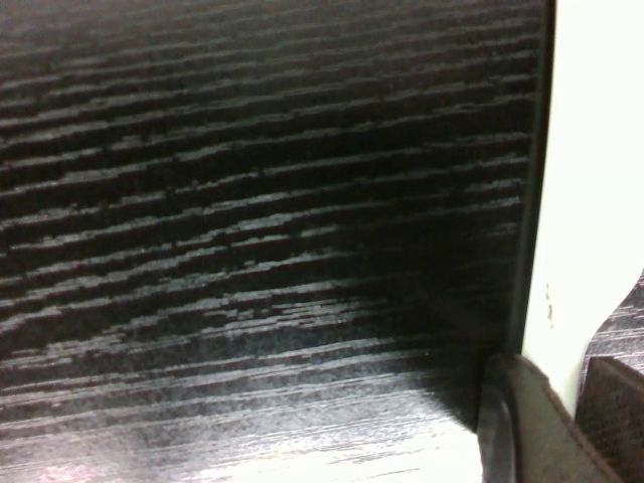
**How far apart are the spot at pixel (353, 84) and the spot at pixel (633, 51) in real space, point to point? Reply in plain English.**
It comes to 0.053 m.

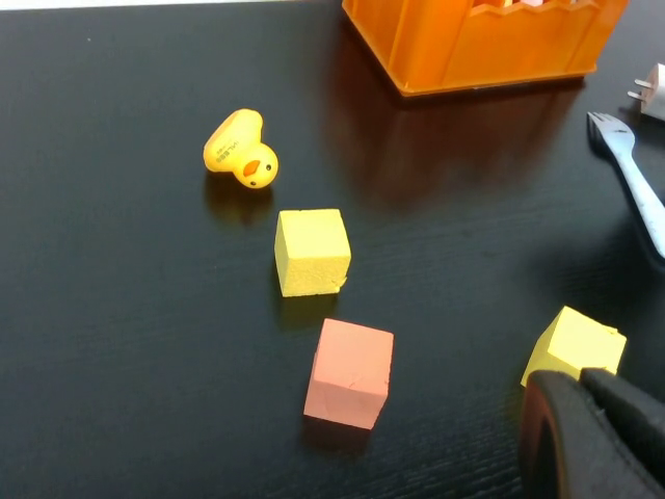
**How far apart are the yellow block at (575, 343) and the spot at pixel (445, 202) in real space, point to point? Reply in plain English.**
It comes to 0.144 m.

